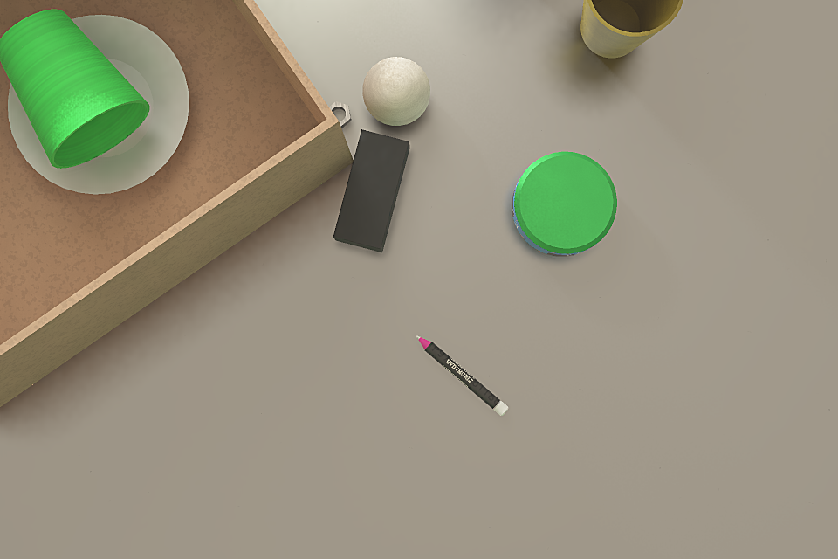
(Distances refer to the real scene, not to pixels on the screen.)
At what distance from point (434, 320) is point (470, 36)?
9.71 inches

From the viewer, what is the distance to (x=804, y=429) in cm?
92.7

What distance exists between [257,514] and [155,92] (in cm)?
36.7

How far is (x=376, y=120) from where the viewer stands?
94.4cm

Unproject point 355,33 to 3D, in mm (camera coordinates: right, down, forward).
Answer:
(-55, -212, 948)

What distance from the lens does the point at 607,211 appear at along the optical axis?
90.3 centimetres

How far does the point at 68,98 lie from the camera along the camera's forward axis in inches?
33.45

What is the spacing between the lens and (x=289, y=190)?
34.65 inches

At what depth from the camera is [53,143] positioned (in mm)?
856

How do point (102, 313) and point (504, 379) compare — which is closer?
point (102, 313)

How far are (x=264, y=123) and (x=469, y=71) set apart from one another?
0.596 feet

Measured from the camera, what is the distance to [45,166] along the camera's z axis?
0.923 meters

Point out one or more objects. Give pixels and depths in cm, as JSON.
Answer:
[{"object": "ball", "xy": [396, 91], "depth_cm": 88.8}, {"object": "block", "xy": [372, 190], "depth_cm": 90.8}]

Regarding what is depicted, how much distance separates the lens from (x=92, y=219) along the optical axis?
936 mm

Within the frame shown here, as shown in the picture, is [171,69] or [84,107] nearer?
[84,107]

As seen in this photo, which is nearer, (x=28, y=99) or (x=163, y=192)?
(x=28, y=99)

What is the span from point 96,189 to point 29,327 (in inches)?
7.46

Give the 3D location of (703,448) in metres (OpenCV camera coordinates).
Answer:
(0.239, 0.142, 0.926)
